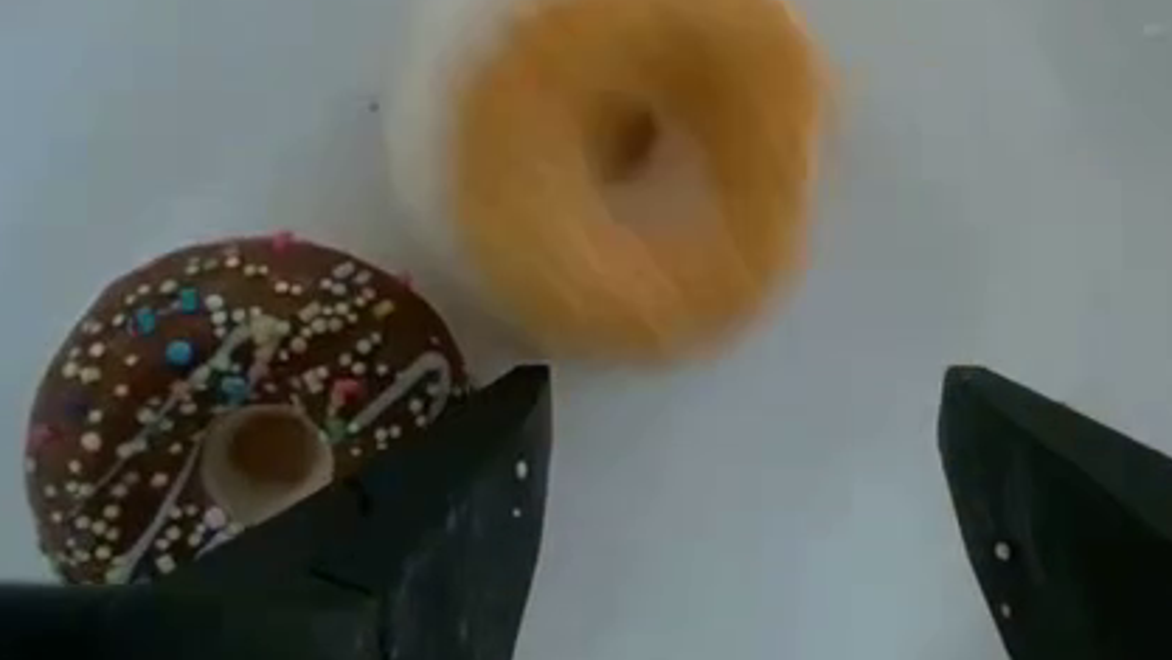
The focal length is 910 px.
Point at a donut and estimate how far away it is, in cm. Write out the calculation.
Pixel: (254, 363)
Endpoints: (29, 484), (410, 285)
Apparent size = √((410 - 29)² + (484 - 285)²) = 430 px
Physical size ≈ 3.7 cm
Distance from the camera = focal length · physical size / apparent size = 910 · 3.7 / 430 = 7.8 cm
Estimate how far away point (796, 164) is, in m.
0.095
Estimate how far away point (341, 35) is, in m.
0.099
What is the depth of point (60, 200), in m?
0.093
